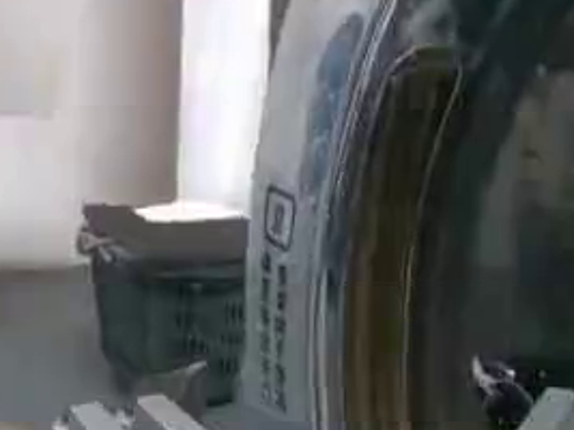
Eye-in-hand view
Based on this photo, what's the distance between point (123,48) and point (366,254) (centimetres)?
298.5 centimetres
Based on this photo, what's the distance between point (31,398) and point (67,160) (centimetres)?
156.3 centimetres
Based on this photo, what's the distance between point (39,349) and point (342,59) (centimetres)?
193.4 centimetres
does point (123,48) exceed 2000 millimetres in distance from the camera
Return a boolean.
True
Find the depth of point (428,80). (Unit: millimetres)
228 millimetres
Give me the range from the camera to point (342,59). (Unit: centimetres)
22.7 centimetres
